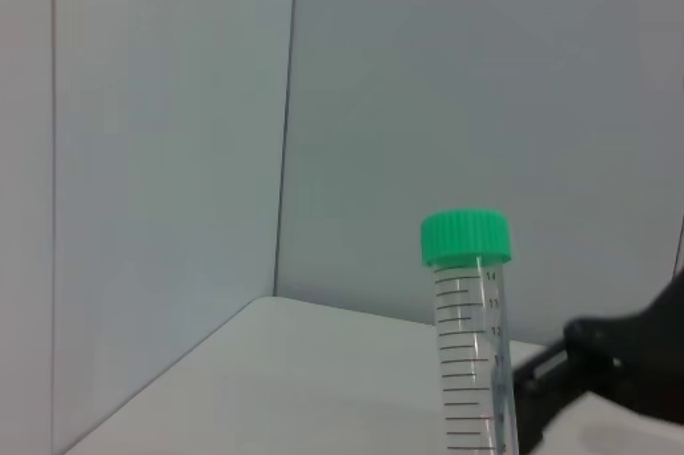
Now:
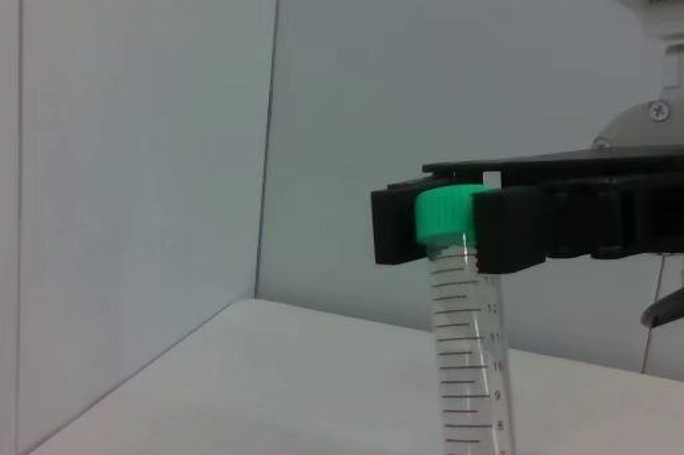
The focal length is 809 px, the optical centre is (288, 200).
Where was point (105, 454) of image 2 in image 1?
[138, 452]
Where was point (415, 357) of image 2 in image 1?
[434, 351]
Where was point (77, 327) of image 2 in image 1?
[107, 330]
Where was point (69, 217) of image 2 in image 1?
[98, 224]
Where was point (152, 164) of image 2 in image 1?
[174, 168]
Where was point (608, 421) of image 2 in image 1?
[626, 410]
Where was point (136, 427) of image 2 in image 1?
[166, 426]
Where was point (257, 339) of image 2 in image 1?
[278, 336]
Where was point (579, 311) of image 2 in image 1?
[594, 303]
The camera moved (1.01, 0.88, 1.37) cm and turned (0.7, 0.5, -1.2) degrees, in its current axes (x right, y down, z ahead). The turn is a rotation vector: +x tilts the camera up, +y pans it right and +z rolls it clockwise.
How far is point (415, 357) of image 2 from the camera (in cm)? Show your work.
In image 1: (434, 351)
Lens distortion: small
With the camera's turn undone = (434, 351) rotated by (-0.7, -0.5, 1.2) degrees = (424, 364)
Disparity in x = 424 − 415 = 9 px, too small to triangulate
Depth by eye ≈ 74.8 cm
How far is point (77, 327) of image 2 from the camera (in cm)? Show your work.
In image 1: (107, 330)
Lens distortion: small
With the camera's turn undone = (107, 330) rotated by (-0.7, -0.5, 1.2) degrees = (96, 337)
Disparity in x = 96 − 77 = 19 px
Pixels from centre = 96 − 288 = -192 px
Depth = (focal length × move right − pixels from centre × move ahead) / disparity = (809 × 1.01 − (-192) × 1.37) / 19 = (817.09 − (-263.04)) / 19 = 1080.13 / 19 = 56.8 cm
